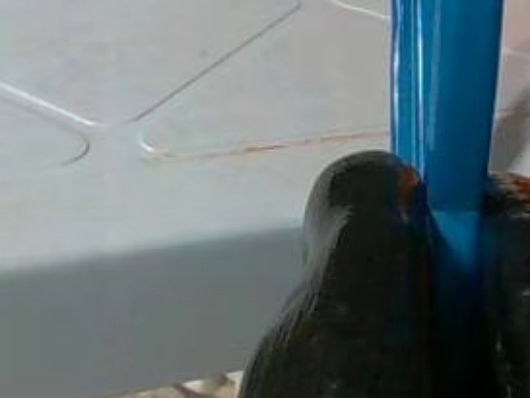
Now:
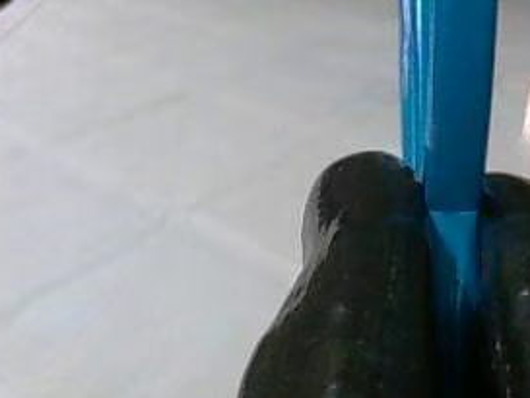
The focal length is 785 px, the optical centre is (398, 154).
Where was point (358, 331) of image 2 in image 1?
on the gripper
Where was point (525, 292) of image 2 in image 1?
on the gripper
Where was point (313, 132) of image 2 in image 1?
out of view
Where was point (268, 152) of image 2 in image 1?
out of view
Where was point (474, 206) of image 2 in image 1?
on the gripper
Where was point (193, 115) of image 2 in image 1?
out of view
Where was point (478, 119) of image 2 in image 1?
on the gripper
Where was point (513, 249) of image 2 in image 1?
on the gripper
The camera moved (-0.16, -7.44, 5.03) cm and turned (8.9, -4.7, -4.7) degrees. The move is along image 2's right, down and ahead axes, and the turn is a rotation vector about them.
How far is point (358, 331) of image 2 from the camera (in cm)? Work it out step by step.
Same point in image 1: it moves with the camera, so can't triangulate
Depth by eye ≈ 6.3 cm
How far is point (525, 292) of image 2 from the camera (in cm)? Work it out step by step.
Same point in image 1: it moves with the camera, so can't triangulate
Depth by eye ≈ 6.8 cm
